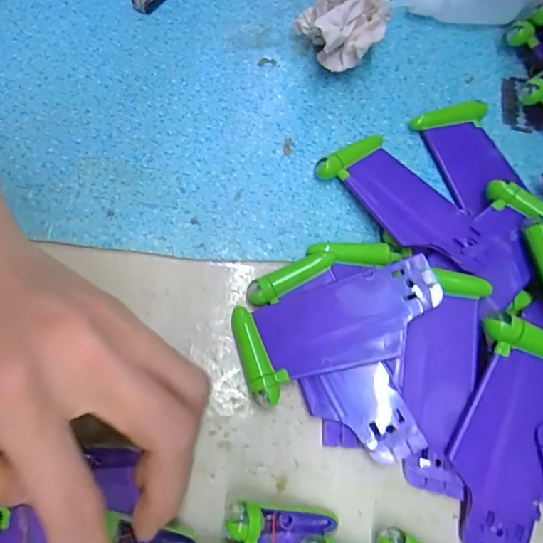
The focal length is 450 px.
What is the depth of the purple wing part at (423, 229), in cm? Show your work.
Endpoints: (328, 154), (527, 285)
Real span ~ 11.9 cm
Apparent span = sqrt((527 - 328)**2 + (285 - 154)**2) = 238 px
Depth = focal length * real span / apparent span = 450 * 11.9 / 238 = 22.5 cm
